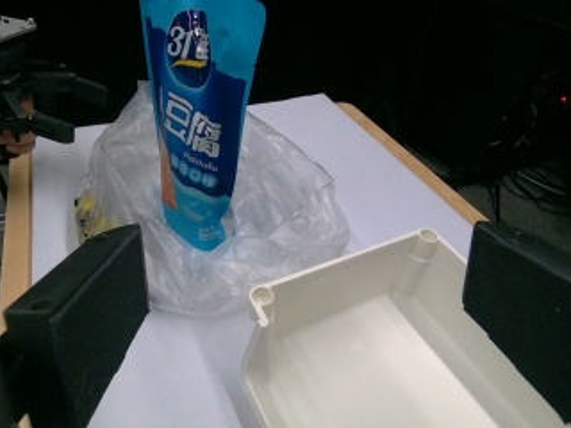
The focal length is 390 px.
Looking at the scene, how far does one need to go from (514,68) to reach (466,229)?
52.20 inches

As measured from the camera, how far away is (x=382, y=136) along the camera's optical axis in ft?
2.280

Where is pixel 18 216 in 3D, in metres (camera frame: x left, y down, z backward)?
(0.315, 0.003, -0.445)

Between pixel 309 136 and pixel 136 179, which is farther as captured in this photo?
pixel 309 136

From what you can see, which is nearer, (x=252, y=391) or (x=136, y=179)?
(x=252, y=391)

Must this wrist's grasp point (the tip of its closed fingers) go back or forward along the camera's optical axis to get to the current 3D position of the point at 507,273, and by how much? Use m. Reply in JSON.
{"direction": "back", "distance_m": 0.030}

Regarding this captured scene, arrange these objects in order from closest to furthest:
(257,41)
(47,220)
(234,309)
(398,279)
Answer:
(257,41) → (234,309) → (398,279) → (47,220)

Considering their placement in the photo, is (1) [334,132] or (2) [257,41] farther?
(1) [334,132]

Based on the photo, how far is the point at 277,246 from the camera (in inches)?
14.39

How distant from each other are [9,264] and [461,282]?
44.9cm

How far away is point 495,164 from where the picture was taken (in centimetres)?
175.4

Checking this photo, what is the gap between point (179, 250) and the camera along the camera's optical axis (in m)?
0.328

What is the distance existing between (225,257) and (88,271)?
0.277 metres

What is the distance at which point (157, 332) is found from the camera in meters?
0.348

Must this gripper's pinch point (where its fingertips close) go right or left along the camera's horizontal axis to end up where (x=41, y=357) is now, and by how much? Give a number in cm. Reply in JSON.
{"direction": "left", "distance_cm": 4.2}

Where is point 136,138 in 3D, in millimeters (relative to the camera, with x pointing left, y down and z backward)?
(173, -88, -445)

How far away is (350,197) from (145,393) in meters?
0.343

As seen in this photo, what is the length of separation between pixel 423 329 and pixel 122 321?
357 millimetres

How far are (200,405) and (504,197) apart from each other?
5.923 ft

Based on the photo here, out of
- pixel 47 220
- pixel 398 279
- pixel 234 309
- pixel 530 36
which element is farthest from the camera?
pixel 530 36

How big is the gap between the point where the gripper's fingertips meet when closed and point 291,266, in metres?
0.257

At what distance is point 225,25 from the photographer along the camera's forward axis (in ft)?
0.928

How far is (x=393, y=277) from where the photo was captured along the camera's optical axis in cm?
39.1

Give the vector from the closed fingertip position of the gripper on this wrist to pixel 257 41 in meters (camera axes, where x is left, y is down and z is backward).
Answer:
(0.024, -0.126, -0.156)

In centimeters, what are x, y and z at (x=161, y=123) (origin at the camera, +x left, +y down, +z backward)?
(12.5, -9.1, -38.8)

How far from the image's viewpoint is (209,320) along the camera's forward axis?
364mm

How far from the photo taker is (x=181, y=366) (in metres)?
0.327
